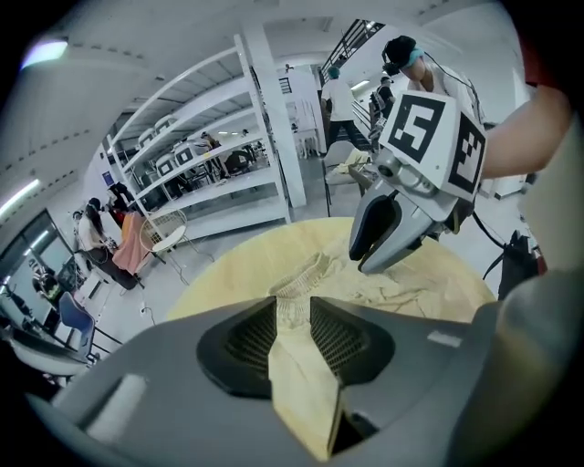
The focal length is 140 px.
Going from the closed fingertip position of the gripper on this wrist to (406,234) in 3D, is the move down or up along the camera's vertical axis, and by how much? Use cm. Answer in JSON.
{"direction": "up", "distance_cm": 4.8}

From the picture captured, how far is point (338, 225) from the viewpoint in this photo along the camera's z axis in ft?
1.070

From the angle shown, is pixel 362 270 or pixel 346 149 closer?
pixel 362 270

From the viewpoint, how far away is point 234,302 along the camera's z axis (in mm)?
221

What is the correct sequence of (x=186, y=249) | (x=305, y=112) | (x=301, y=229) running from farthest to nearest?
(x=305, y=112)
(x=186, y=249)
(x=301, y=229)

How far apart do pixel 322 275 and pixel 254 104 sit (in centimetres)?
134.8

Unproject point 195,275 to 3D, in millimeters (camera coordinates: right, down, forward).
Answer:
(-1108, 527, 1368)

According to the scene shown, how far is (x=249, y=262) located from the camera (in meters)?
0.294

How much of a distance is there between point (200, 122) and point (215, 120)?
11.61 inches

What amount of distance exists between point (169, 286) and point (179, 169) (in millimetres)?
1393

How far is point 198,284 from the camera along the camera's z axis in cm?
26.9

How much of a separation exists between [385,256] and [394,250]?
13 millimetres

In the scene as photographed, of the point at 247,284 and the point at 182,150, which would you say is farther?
the point at 182,150

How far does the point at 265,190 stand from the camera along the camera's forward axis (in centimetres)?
224.7

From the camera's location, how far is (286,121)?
1365 mm

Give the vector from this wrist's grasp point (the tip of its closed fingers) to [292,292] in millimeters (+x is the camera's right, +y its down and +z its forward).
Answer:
(-6, 45, 95)

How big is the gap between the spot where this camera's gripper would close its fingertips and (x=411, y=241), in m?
0.117

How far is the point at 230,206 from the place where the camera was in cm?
209.1

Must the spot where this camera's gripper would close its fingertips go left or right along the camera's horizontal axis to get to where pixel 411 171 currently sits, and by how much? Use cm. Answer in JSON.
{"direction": "right", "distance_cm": 11.3}

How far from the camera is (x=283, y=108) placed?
126.7 cm

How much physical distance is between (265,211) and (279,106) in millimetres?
1286

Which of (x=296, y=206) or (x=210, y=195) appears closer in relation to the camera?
(x=210, y=195)

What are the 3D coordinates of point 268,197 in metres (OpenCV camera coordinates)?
(-0.337, -0.486, 2.014)

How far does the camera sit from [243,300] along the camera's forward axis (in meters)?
0.221

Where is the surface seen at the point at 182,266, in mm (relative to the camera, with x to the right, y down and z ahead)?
(-1429, 491, 1511)

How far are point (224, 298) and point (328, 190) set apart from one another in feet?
4.972

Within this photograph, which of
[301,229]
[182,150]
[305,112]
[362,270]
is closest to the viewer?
[362,270]
